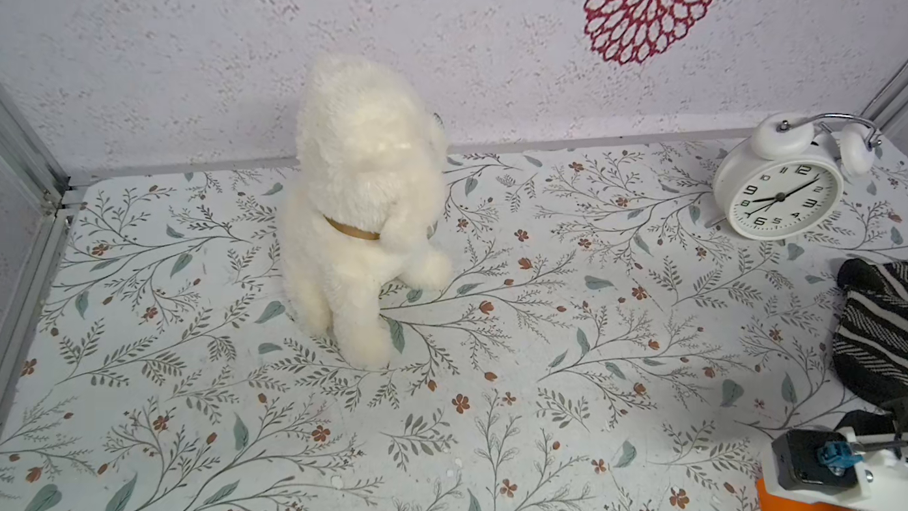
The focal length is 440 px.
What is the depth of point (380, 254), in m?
0.352
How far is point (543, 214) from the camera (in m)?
0.527
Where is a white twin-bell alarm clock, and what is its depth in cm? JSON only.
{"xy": [781, 173], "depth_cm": 44.8}
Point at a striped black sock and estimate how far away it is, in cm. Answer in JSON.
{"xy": [907, 295], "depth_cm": 48.7}
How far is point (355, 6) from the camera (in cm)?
44.9
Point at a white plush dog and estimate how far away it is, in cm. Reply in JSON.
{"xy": [364, 200], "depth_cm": 29.3}
